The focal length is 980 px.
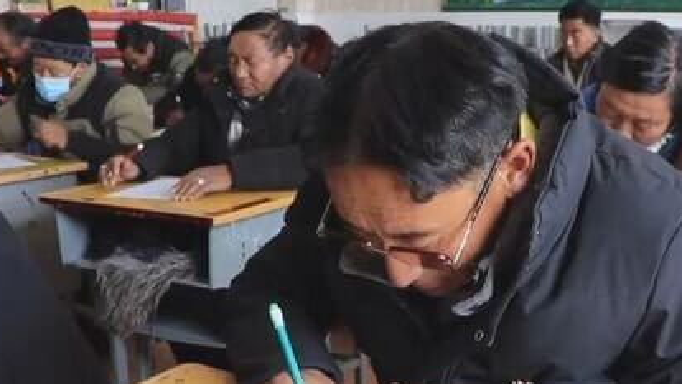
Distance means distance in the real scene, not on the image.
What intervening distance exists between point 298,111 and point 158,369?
3.31ft

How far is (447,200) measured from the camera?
924 mm

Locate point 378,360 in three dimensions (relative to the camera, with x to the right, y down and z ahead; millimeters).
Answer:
(46, 206, 1200)

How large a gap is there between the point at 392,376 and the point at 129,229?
1749mm

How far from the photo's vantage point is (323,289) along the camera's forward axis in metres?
1.28

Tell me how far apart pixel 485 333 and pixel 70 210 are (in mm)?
1974

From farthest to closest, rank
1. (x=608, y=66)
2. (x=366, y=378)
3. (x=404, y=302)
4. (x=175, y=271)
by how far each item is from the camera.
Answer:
(x=366, y=378), (x=175, y=271), (x=608, y=66), (x=404, y=302)

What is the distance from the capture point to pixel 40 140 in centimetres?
348

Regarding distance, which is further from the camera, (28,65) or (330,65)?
(28,65)

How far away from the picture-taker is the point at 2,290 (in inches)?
72.4

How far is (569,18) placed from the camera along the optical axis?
488 centimetres

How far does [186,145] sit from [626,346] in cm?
231

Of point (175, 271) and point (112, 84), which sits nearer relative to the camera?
point (175, 271)

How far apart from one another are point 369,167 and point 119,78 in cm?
294

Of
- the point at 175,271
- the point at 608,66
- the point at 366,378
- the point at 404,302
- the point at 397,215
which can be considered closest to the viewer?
the point at 397,215

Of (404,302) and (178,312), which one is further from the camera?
(178,312)

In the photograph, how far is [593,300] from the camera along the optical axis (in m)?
0.98

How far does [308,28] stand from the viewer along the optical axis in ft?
17.5

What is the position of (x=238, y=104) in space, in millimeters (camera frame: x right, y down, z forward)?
(-313, -267, 3056)

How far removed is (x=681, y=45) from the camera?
6.96 feet

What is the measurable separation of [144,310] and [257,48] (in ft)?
2.79

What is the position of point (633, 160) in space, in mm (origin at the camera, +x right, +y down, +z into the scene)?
(308, -33, 1016)

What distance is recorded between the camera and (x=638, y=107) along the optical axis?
83.3 inches
